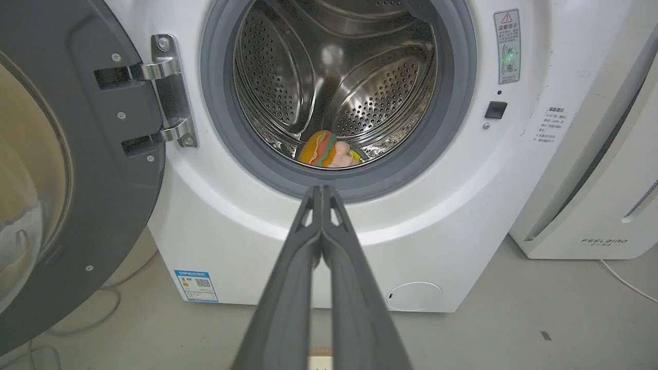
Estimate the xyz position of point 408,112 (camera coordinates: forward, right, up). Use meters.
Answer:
(0.697, 0.230, 0.184)

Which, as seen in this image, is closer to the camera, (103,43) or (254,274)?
(103,43)

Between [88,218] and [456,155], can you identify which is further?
[456,155]

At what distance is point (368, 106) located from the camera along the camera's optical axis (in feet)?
2.33

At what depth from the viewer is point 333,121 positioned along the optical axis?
726 millimetres

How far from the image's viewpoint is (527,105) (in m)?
0.31

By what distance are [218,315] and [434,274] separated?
1.554ft

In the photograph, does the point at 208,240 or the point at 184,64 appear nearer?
the point at 184,64

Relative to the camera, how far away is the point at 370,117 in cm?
72.2

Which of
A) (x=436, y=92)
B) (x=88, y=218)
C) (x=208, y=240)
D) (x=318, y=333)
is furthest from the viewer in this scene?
(x=318, y=333)

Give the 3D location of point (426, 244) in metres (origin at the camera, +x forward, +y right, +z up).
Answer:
(0.433, 0.175, -0.115)

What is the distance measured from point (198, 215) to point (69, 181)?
6.87 inches

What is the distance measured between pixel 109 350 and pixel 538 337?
0.93 meters

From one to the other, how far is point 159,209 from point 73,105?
0.21 m

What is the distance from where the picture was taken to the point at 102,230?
0.965 feet

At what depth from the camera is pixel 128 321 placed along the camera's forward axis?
540 millimetres

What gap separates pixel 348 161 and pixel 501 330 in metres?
0.53

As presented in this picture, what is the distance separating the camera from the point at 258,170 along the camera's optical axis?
38.2cm

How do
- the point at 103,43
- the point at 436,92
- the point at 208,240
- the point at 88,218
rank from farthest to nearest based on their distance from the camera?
the point at 208,240 → the point at 436,92 → the point at 88,218 → the point at 103,43

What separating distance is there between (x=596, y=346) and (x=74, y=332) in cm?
116.4

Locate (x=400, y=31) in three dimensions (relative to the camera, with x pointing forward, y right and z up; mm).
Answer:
(596, 179, 354)

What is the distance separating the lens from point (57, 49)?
20.6 centimetres

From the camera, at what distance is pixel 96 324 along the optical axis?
0.53m
